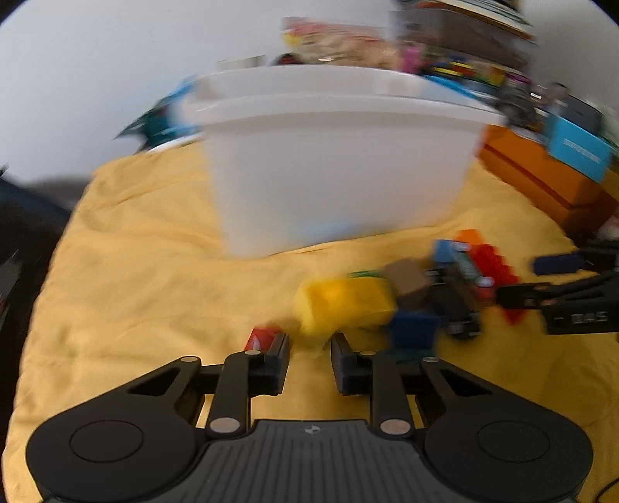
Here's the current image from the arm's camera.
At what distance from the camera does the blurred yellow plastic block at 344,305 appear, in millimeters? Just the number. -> 170
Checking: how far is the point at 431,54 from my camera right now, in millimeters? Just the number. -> 469
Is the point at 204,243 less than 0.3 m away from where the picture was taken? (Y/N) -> Y
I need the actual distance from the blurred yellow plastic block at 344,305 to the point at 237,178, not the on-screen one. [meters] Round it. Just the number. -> 0.11
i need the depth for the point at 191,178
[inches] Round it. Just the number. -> 13
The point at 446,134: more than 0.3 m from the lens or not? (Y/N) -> N
